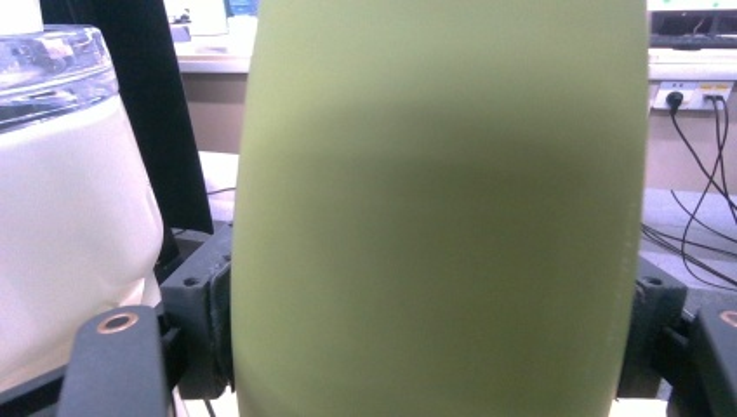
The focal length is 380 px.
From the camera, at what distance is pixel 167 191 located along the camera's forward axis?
1342 mm

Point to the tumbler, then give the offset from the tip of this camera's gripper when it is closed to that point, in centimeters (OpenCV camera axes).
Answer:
(70, 228), offset (-7.9, -0.2, -2.4)

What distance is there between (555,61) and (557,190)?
0.055 feet

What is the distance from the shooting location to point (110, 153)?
3.89 inches

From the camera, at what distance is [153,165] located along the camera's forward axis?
129.4cm

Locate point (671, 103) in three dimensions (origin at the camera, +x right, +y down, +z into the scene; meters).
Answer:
(0.900, -0.312, 1.110)

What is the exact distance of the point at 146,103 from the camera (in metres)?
1.193

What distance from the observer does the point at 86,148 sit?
91 mm

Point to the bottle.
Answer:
[435, 209]

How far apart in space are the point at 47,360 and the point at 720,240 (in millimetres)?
2080

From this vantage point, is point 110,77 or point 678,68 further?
point 678,68

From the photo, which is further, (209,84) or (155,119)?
(209,84)

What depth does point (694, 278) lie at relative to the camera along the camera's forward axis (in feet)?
4.423

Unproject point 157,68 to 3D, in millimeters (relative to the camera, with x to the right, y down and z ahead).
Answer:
(-639, -425, 1140)

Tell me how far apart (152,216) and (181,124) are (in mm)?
1256

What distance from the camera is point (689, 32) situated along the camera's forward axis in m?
1.301

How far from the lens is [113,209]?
0.100 m

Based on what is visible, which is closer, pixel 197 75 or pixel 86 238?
pixel 86 238
